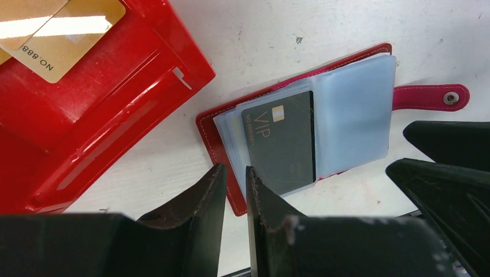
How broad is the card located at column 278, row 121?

5.3 cm.

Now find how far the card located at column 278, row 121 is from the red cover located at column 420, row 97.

12.8 cm.

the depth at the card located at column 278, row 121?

17.9 cm.

